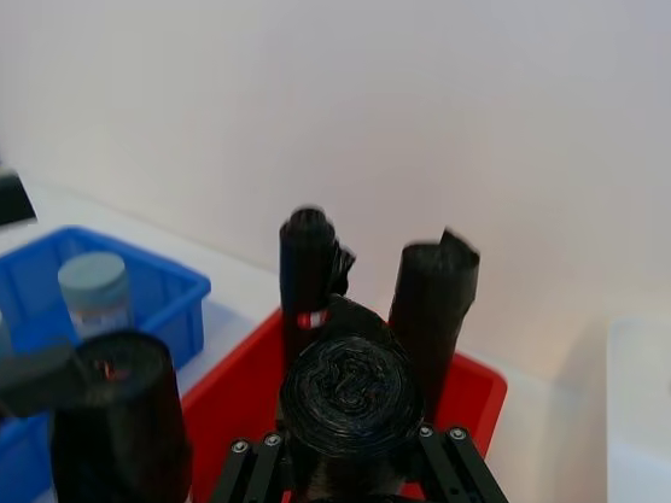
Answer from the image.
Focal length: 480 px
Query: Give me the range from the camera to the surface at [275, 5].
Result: The z-distance from the camera to the surface at [275, 5] is 39.3 centimeters.
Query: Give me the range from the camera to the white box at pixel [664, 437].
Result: The z-distance from the camera to the white box at pixel [664, 437] is 35.4 centimeters.
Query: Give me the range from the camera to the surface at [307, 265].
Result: The z-distance from the camera to the surface at [307, 265] is 31.6 centimeters.
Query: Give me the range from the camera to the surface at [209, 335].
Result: The z-distance from the camera to the surface at [209, 335] is 45.0 centimeters.
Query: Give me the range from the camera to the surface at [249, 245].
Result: The z-distance from the camera to the surface at [249, 245] is 53.7 centimeters.
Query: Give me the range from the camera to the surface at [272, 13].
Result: The z-distance from the camera to the surface at [272, 13] is 39.8 centimeters.
